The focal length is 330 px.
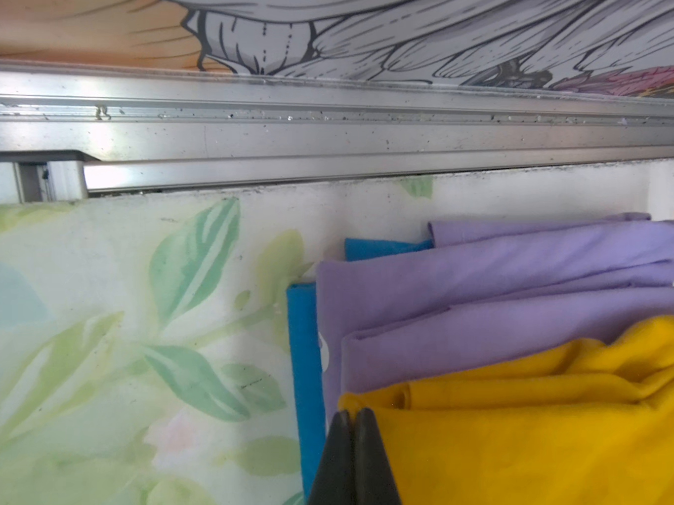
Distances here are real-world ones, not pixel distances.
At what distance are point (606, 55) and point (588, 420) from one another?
0.599ft

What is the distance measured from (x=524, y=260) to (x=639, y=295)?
0.225 ft

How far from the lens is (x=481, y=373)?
0.414ft

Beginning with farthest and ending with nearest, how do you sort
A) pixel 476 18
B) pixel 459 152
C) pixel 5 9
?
pixel 459 152 > pixel 476 18 > pixel 5 9

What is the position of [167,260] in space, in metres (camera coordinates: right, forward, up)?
(-0.062, 0.128, -0.003)

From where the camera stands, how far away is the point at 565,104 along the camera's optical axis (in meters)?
0.26

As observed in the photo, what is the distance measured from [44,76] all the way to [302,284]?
137 millimetres

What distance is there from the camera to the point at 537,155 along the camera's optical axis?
0.25 metres

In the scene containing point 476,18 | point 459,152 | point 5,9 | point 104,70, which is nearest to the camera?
point 5,9

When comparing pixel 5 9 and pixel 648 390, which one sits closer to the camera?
pixel 5 9

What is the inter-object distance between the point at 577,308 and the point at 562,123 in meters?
0.18

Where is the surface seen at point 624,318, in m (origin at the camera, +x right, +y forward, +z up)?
(0.141, 0.156, -0.030)

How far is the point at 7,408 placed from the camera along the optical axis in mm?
117

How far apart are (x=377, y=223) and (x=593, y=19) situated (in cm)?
12.4

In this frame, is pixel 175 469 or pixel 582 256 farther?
pixel 582 256

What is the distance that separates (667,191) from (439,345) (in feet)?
0.81

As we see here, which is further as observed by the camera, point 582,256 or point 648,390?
point 582,256

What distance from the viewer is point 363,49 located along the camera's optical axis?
0.15 metres

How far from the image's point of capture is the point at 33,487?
121 mm

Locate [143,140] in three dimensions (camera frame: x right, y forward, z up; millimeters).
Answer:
(-92, 163, 50)

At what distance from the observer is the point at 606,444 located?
124 millimetres

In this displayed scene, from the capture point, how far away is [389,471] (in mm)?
72

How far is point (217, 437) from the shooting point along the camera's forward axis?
5.52 inches
